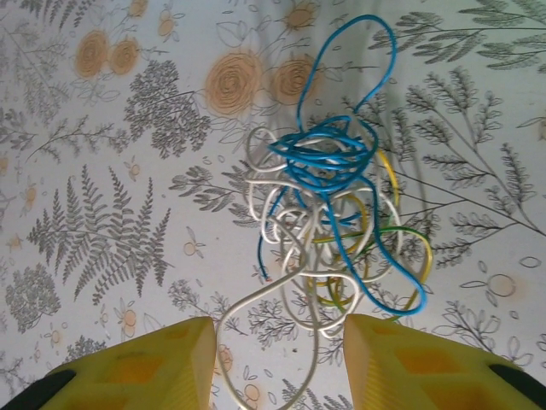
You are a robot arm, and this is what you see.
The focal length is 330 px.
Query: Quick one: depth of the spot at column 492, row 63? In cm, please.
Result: 14.3
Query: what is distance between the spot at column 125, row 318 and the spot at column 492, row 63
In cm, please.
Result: 25.0
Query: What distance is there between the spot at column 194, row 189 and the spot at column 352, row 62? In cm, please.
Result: 11.5
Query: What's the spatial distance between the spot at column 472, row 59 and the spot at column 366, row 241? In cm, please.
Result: 9.3
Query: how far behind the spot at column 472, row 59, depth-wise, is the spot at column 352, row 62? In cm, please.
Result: 2.4
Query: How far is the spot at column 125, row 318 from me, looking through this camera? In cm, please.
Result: 22.1
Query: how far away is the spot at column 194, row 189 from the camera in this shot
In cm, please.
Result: 20.6
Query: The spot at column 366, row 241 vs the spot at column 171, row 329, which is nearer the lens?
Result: spot at column 171, row 329
